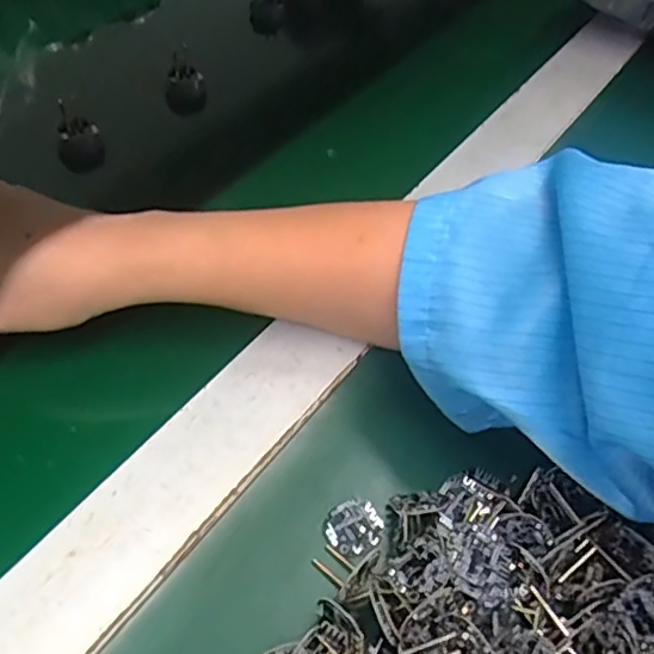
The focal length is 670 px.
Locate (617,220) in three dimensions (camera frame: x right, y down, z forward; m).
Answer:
(0.108, -0.040, 0.250)

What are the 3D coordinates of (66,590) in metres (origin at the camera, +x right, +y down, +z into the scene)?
(-0.101, 0.102, 0.260)

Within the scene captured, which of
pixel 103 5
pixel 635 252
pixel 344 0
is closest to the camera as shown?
pixel 635 252

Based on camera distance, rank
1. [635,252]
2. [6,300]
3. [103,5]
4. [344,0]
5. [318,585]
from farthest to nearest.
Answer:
[344,0], [103,5], [6,300], [318,585], [635,252]

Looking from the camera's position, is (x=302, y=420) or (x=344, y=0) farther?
(x=344, y=0)

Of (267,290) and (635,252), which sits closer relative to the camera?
(635,252)

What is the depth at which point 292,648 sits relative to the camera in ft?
0.780

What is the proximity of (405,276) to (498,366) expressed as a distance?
0.056m

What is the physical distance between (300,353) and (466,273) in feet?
0.326

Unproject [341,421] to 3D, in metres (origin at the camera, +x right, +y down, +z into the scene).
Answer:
(0.007, 0.045, 0.319)

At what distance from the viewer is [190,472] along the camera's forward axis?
11.63 inches

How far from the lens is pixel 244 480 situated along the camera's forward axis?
0.296 meters

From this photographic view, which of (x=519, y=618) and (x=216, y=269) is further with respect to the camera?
(x=216, y=269)

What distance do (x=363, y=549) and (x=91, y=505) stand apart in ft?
0.380

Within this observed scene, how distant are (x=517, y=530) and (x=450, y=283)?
10.2 centimetres

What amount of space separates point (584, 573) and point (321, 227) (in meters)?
0.182

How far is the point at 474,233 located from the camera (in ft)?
0.949

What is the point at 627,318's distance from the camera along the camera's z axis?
0.227m

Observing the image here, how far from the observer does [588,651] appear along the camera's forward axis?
24.9cm

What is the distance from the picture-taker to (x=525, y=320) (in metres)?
0.265

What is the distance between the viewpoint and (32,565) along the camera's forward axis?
10.56 inches

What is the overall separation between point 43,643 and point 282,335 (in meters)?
0.169

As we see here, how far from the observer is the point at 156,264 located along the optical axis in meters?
0.304
